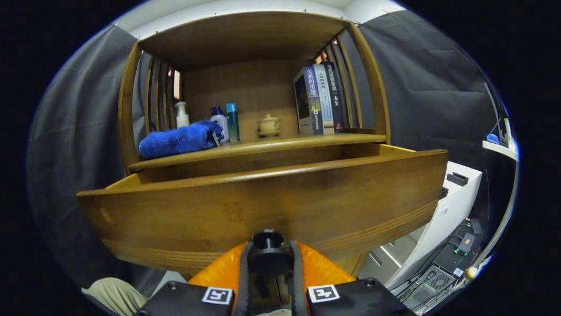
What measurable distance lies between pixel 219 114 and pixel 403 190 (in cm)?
54.9

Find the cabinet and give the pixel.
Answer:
(251, 39)

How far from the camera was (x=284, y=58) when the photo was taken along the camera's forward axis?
58.1cm

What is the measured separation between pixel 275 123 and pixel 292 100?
15.9 centimetres

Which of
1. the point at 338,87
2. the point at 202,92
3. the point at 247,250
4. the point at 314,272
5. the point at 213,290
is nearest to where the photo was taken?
the point at 213,290

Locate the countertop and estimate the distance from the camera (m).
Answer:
(267, 147), 0.283 m

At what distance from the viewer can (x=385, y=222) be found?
6.34 inches

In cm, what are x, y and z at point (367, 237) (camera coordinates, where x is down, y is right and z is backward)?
(10.2, 10.4, -15.9)

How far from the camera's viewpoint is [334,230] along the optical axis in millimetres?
151

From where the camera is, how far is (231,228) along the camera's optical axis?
5.38 inches

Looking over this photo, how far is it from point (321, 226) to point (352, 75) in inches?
16.92

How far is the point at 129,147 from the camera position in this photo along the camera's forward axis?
0.840ft

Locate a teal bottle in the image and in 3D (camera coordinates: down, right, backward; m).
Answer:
(232,121), at (-0.140, -0.155, -0.533)

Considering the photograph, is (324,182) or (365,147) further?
(365,147)

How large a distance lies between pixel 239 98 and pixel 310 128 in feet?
1.028

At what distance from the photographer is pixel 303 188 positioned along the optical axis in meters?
0.141

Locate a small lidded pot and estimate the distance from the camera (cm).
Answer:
(268, 125), 54.6 cm

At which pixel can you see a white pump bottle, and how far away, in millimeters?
(182, 115), 494 millimeters

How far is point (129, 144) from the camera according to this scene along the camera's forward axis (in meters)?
0.256

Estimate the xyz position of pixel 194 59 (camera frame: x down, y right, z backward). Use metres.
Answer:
(-0.420, -0.294, -0.449)

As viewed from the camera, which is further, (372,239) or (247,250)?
(372,239)

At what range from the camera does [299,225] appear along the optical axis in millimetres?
145

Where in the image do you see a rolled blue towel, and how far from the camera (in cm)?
(178,139), 29.1 cm
